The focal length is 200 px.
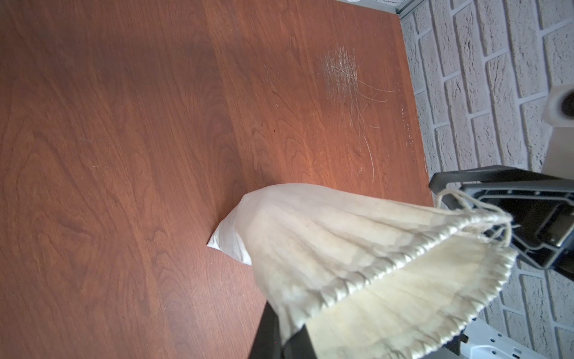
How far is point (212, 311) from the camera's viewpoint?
1.096ft

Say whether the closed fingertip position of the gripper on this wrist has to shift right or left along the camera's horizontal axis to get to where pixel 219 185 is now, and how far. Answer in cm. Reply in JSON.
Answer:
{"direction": "left", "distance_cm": 11.0}

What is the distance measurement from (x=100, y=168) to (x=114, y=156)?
0.073ft

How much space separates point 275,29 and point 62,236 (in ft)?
1.579

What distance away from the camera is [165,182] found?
0.315 m

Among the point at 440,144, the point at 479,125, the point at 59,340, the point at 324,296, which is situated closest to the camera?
the point at 324,296

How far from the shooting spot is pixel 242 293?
0.358m

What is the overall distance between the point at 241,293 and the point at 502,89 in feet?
2.426

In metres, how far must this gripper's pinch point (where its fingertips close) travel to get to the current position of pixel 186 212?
0.278

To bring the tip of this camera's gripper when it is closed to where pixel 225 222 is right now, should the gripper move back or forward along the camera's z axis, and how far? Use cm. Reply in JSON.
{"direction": "forward", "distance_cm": 22.7}

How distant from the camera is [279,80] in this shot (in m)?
0.417

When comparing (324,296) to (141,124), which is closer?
(324,296)

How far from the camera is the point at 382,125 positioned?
55.1cm

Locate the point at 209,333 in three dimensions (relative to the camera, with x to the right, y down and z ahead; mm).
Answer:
(-120, 227, 331)

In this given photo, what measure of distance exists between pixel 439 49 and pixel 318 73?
16.03 inches

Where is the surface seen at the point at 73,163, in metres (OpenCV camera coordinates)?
(-0.280, -0.027, 0.269)

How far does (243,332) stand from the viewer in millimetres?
354

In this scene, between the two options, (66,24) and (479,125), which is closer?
(66,24)

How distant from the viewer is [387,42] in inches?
22.86

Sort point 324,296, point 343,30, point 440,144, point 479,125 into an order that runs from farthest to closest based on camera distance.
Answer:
point 440,144, point 479,125, point 343,30, point 324,296

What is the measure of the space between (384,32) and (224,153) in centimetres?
57.6

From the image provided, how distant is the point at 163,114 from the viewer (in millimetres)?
320

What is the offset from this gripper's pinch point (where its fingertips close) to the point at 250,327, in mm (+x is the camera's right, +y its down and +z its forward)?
(-57, 188, 266)

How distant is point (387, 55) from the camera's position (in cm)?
57.7

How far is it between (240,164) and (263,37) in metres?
0.250

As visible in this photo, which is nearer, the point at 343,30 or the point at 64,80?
the point at 64,80

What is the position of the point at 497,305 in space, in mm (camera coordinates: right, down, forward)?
(636, 332, 595)
